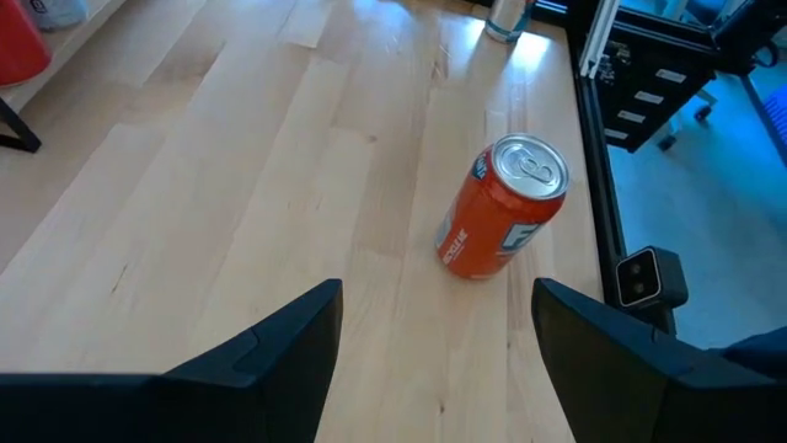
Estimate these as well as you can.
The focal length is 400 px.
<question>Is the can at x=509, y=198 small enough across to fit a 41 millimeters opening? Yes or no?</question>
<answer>no</answer>
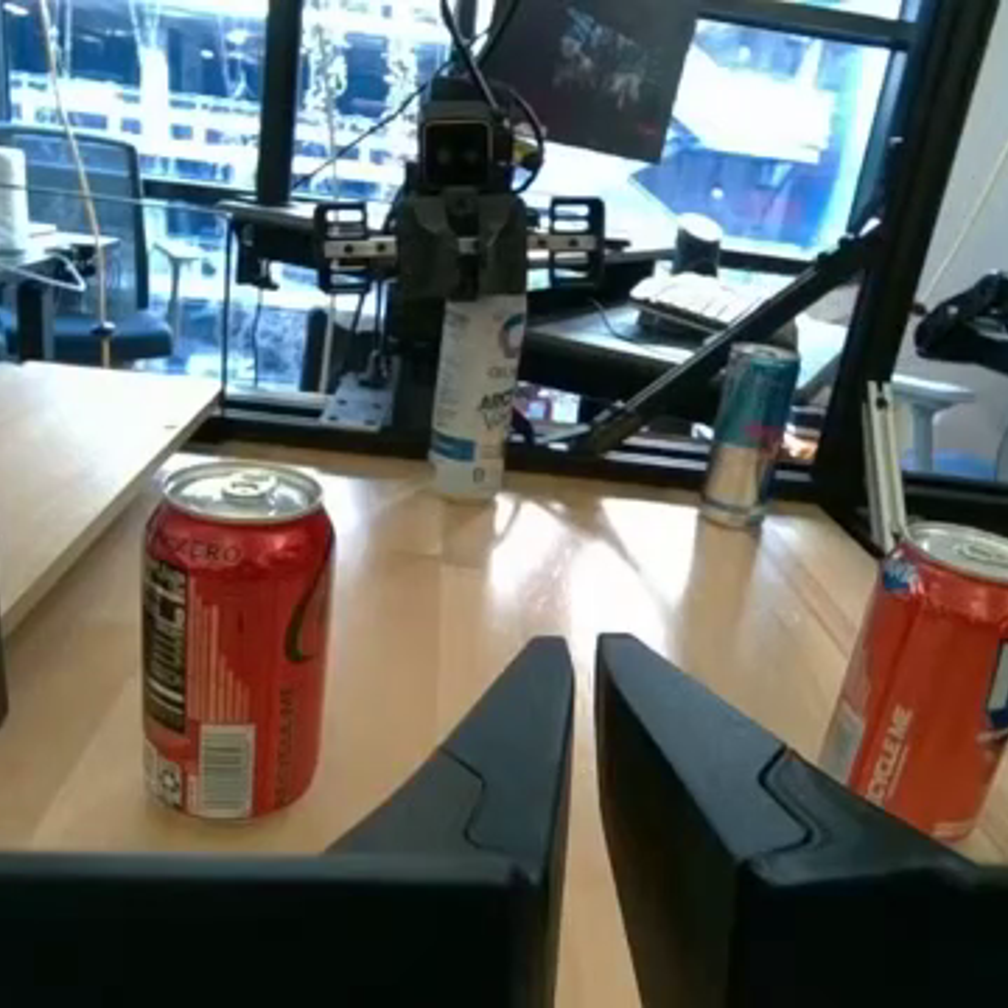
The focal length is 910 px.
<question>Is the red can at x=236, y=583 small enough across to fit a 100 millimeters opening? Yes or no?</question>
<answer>yes</answer>
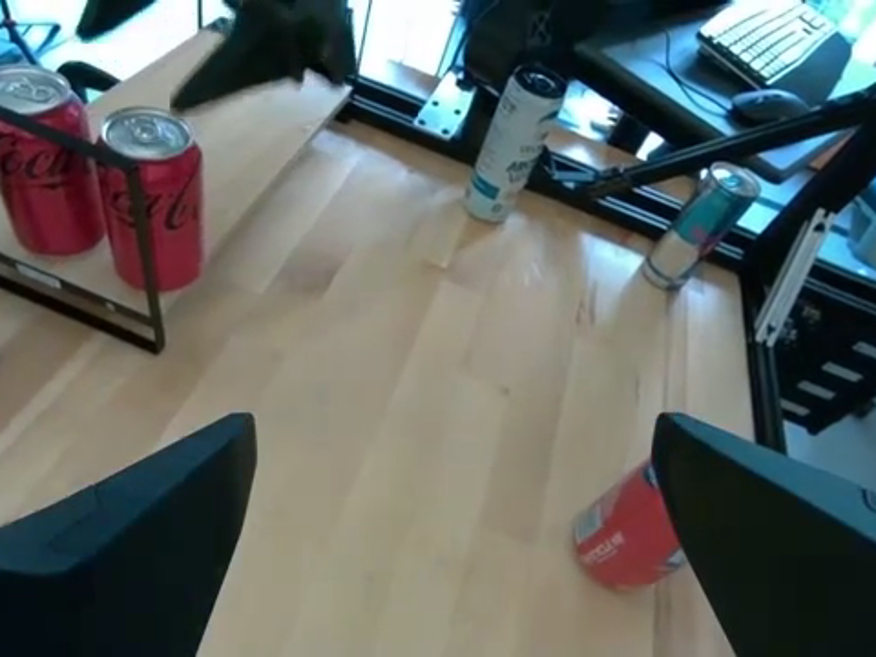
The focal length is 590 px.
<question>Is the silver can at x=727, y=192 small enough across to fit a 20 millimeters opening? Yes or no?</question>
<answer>no</answer>
